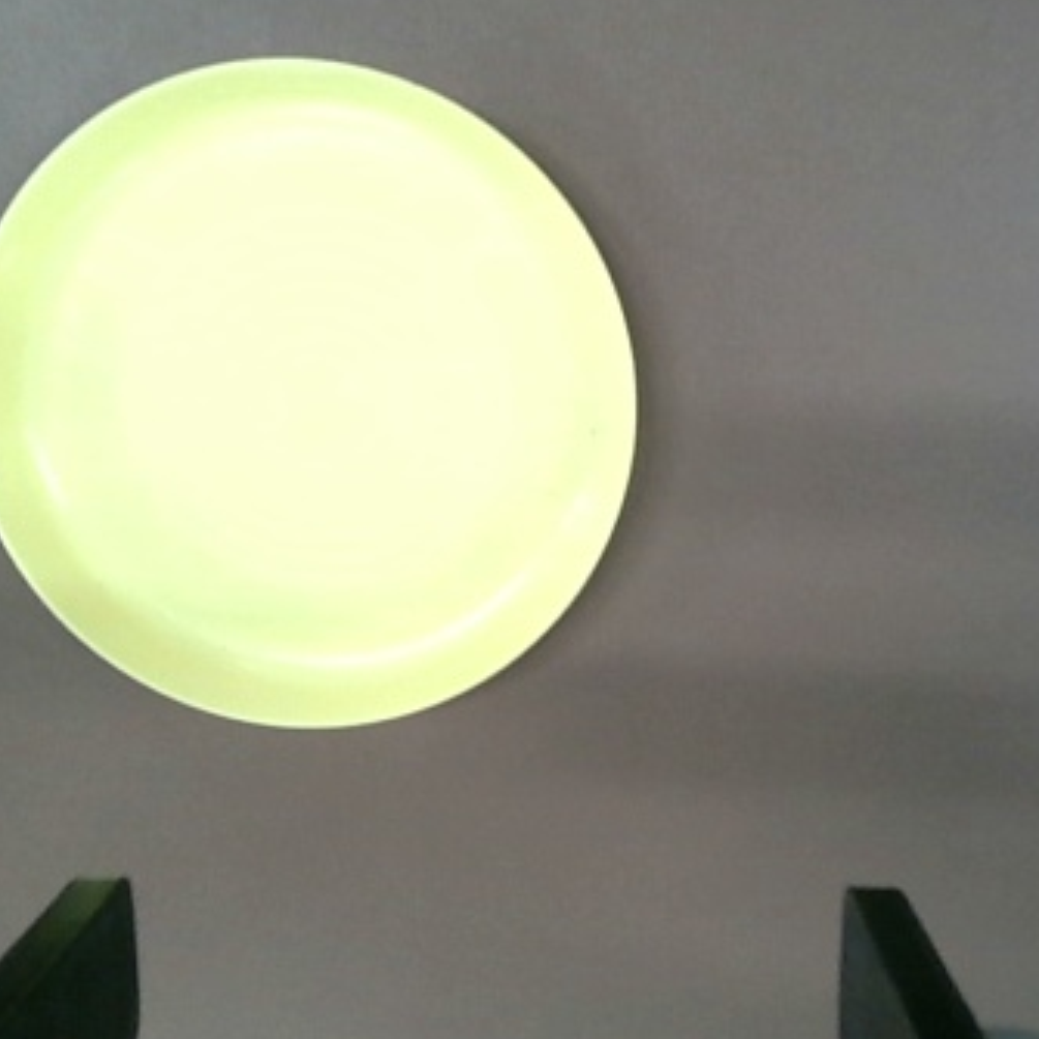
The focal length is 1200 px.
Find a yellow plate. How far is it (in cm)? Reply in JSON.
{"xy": [302, 376], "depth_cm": 34.3}
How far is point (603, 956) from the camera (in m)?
0.379
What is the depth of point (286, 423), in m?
0.345
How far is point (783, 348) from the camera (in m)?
0.347
